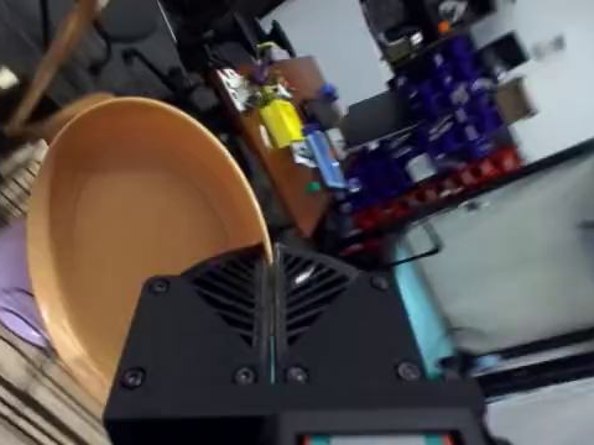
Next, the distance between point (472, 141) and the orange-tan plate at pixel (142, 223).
roughly 14.6 ft

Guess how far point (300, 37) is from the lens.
roughly 13.6 ft

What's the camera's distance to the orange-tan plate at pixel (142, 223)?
roughly 0.8 ft

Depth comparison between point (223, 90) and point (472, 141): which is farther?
point (472, 141)

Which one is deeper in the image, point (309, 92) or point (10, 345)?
point (309, 92)

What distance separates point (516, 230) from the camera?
roughly 8.7 ft

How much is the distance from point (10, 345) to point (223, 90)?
roughly 4.1 ft

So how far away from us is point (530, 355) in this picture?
roughly 9.2 ft

